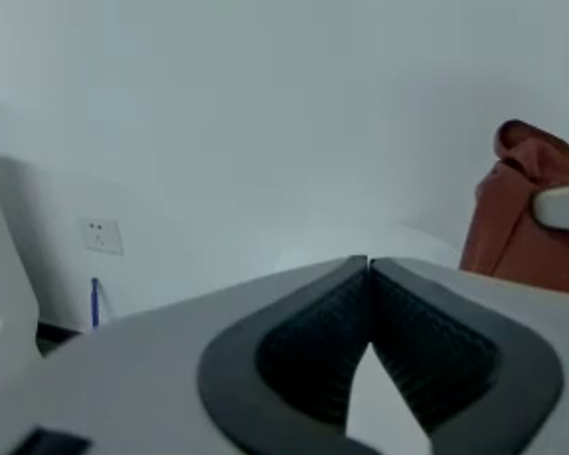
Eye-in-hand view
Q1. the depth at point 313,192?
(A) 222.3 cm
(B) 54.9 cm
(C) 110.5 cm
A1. B

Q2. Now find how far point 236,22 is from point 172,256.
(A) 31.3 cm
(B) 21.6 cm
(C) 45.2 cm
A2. C

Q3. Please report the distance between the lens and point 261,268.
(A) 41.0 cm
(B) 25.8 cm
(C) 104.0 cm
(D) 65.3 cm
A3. D

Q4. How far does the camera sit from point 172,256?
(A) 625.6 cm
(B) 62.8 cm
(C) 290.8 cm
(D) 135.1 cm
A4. B

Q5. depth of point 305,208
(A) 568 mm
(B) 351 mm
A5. A

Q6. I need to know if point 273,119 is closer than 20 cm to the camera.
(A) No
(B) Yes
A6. A

